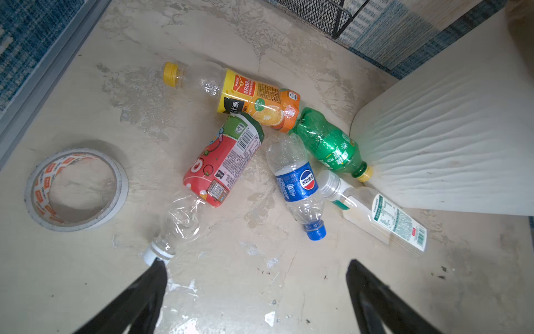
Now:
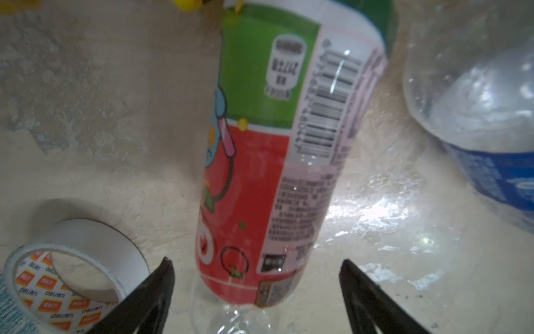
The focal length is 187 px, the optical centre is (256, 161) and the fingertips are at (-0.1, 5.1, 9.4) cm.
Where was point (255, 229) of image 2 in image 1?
[219, 160]
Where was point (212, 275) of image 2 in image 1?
[196, 175]
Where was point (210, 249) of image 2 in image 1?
[200, 166]
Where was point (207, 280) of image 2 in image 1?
[192, 178]
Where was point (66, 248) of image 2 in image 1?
[106, 159]
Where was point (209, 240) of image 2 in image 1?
[200, 163]
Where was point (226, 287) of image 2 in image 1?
[200, 179]
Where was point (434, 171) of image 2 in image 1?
[277, 199]
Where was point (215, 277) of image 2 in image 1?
[197, 176]
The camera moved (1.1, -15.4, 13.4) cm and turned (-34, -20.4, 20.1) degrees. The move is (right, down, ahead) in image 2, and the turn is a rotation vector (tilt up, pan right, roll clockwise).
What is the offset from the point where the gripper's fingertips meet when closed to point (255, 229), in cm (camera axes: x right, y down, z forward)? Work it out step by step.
In image 1: (219, 160)
Lens distortion: small
Without the rotation = (219, 160) rotated by (34, 20.4, -20.1) degrees = (266, 39)
Parallax in y = 39 - 229 = -190 px
Pixels from centre = 39 - 161 = -122 px
Depth = (focal length * move down - pixels from centre * move ahead) / parallax = (187 * (-15.4) - (-122) * 13.4) / (-190) = (-2879.8 - (-1634.8)) / (-190) = -1245 / (-190) = 6.6 cm
Right of the camera ≈ 0.0 cm
Down from the camera ≈ 2.2 cm
Offset = (right, down, depth) - fingertips = (0.0, 2.2, 6.6) - (-0.1, 5.1, 9.4) = (0.1, -2.9, -2.8) cm
Between the fingers? no
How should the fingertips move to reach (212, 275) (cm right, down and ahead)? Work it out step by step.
In image 1: (196, 175)
Lens distortion: small
Without the rotation = (196, 175) rotated by (34, 20.4, -20.1) degrees = (250, 68)
Parallax in y = 68 - 275 = -207 px
Pixels from centre = 68 - 161 = -93 px
Depth = (focal length * move down - pixels from centre * move ahead) / parallax = (187 * (-15.4) - (-93) * 13.4) / (-207) = (-2879.8 - (-1246.2)) / (-207) = -1633.6 / (-207) = 7.9 cm
Right of the camera ≈ -1.8 cm
Down from the camera ≈ 4.5 cm
Offset = (right, down, depth) - fingertips = (-1.8, 4.5, 7.9) - (-0.1, 5.1, 9.4) = (-1.7, -0.6, -1.5) cm
Between the fingers? maybe
